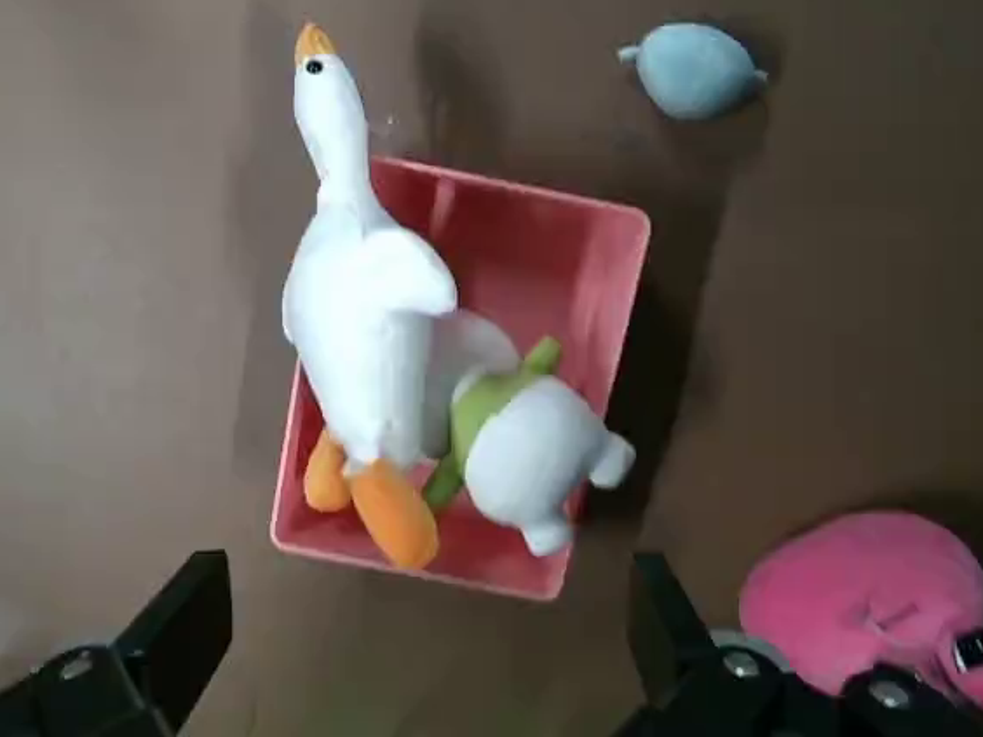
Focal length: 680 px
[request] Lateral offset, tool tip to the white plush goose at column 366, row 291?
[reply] left: 5.9 cm
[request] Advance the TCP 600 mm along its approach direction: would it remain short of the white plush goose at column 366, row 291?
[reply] no
